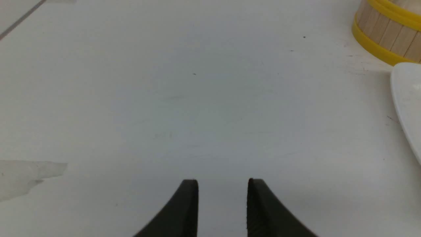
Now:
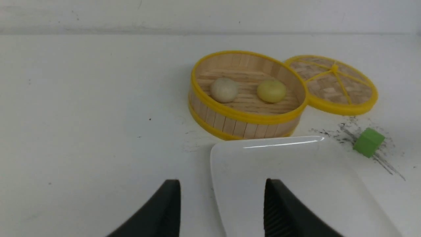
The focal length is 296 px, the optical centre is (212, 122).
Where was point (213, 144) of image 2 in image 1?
[387, 71]
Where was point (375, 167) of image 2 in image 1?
out of view
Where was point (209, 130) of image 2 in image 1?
[382, 56]
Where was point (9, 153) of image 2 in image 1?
[158, 44]
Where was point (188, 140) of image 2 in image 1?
[353, 62]
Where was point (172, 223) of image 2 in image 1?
on the gripper
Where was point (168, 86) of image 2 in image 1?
[326, 12]
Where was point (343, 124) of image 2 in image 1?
out of view
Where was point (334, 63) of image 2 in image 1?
out of view
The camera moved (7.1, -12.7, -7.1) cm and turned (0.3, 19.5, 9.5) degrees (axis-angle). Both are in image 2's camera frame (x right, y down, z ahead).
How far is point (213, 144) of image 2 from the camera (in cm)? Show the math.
Same point in image 1: (387, 71)
Lens distortion: small
With the camera's turn undone = (387, 71) rotated by (-0.3, -19.5, -9.5) degrees = (261, 61)
Parallax in y = 61 - 144 = -83 px
Pixels from centre = 61 - 122 = -61 px
Depth = (focal length * move down - pixels from centre * move ahead) / parallax = (296 * (-12.7) - (-61) * (-7.1)) / (-83) = (-3759.2 - 433.1) / (-83) = -4192.3 / (-83) = 50.5 cm
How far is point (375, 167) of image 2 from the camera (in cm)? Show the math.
Same point in image 1: out of view, so can't triangulate
Depth ~ 52.9 cm
